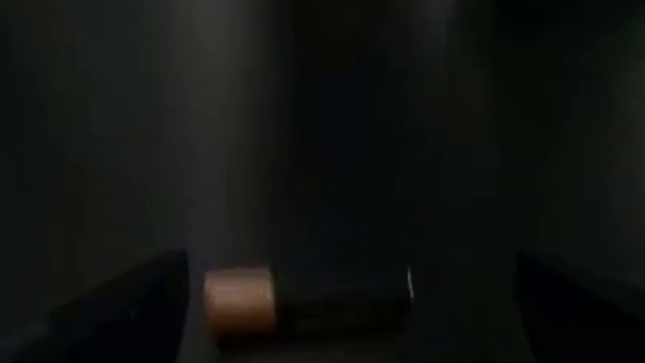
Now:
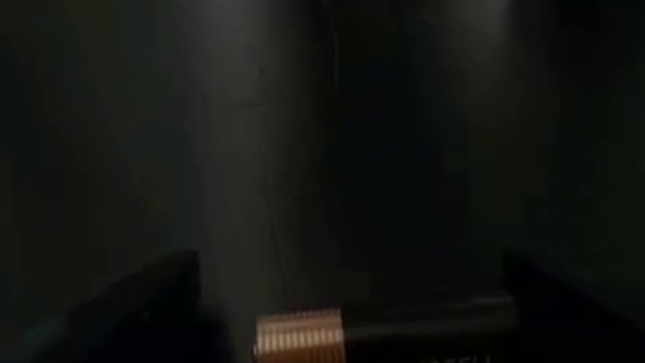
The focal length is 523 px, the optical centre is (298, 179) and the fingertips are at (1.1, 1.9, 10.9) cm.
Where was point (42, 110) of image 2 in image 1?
[31, 108]
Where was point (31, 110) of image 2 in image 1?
[20, 109]
